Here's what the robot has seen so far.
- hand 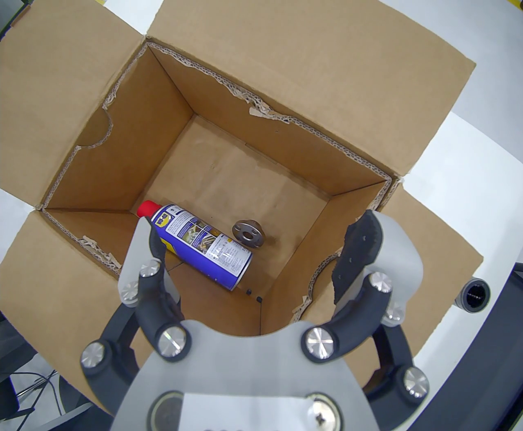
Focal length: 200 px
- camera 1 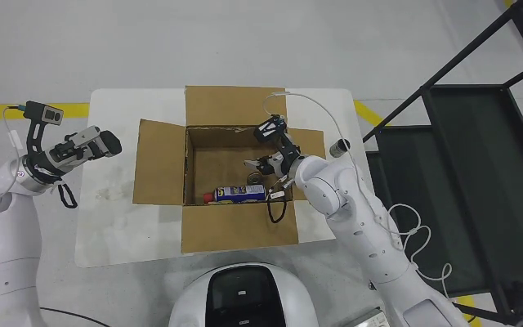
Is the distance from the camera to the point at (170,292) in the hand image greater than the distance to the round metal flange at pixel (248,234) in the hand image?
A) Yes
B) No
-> B)
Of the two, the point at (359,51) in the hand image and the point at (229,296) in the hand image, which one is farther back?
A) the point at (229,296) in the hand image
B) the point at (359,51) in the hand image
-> A)
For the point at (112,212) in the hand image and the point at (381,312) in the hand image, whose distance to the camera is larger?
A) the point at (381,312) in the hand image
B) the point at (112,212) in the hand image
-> B)
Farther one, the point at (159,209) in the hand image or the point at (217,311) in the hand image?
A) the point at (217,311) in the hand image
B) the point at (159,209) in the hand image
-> B)
